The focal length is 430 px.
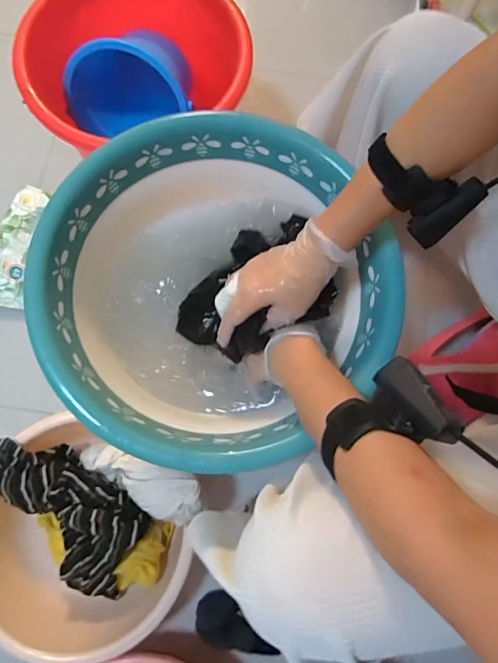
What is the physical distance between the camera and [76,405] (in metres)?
0.397

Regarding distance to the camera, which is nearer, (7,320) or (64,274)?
(64,274)

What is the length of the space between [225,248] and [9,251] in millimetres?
487

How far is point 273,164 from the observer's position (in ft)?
1.639

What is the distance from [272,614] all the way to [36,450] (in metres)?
0.497

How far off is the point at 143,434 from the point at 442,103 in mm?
367

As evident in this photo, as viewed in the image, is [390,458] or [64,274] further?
[64,274]

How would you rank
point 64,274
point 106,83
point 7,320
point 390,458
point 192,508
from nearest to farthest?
point 390,458
point 64,274
point 192,508
point 106,83
point 7,320

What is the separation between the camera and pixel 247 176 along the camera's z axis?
1.724 ft

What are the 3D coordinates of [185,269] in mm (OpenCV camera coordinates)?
(-81, -83, 545)

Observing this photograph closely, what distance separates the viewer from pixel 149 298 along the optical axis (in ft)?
1.761

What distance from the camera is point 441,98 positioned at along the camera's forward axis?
0.975 ft

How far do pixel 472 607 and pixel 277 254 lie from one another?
1.027ft

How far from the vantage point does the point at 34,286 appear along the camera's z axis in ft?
1.378

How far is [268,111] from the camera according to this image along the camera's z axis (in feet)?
3.213

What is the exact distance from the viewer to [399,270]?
0.435 m

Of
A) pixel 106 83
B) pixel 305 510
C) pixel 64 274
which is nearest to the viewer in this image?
pixel 305 510

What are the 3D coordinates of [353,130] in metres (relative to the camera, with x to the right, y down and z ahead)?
(0.117, -0.226, 0.462)

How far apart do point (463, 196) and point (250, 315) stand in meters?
0.220

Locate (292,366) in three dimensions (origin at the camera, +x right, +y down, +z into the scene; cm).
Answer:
(4.3, 3.2, 43.2)

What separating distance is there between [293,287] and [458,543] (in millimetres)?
238

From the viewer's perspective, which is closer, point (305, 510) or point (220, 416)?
point (305, 510)

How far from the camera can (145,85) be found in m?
0.724
